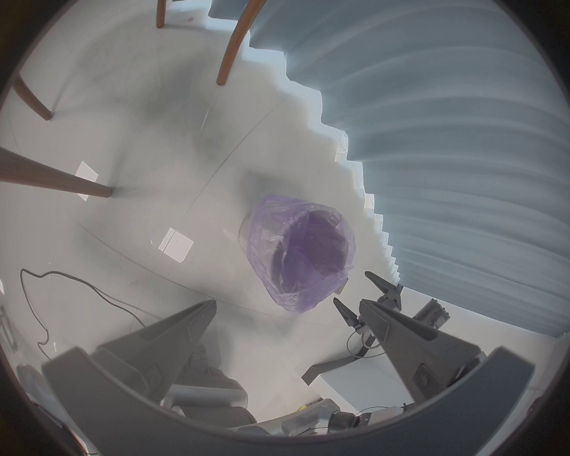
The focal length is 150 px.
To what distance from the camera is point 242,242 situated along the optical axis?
46.8 cm

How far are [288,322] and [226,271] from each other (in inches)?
16.48

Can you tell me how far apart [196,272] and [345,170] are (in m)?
0.739

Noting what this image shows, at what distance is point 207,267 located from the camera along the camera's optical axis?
418 mm

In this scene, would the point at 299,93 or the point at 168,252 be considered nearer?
the point at 168,252

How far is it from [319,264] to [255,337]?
18.34 inches

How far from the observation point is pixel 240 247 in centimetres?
46.7

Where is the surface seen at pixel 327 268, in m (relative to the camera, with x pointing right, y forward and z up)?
(0.103, 0.360, -0.098)

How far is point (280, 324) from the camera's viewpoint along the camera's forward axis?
0.623 meters

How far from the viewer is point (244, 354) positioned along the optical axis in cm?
54.7

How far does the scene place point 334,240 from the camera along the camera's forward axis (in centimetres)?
37.6

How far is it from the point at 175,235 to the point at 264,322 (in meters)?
0.473

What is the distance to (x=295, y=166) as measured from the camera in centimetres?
52.4

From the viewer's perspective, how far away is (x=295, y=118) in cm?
48.1

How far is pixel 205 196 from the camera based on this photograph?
385 millimetres

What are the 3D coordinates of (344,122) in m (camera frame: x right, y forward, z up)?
(0.231, 0.502, 0.412)

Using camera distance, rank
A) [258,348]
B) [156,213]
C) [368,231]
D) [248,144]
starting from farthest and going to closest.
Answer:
[368,231] > [258,348] > [248,144] > [156,213]

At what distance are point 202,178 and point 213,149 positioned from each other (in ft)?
0.281

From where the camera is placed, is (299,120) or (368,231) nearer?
(299,120)

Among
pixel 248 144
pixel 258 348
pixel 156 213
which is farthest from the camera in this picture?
pixel 258 348

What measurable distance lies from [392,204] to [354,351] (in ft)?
5.495

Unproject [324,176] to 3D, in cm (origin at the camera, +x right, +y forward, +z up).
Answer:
(16.7, 61.6, 21.6)

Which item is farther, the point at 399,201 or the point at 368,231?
the point at 368,231
